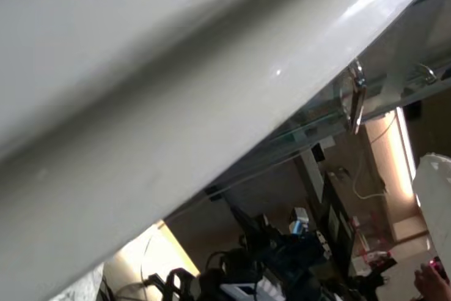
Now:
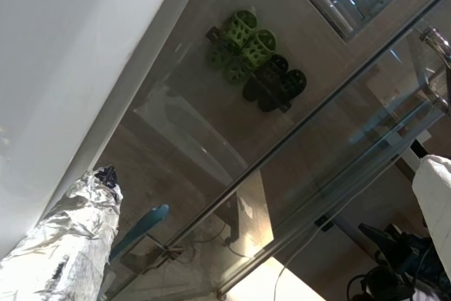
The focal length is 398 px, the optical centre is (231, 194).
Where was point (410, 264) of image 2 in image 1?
[265, 254]
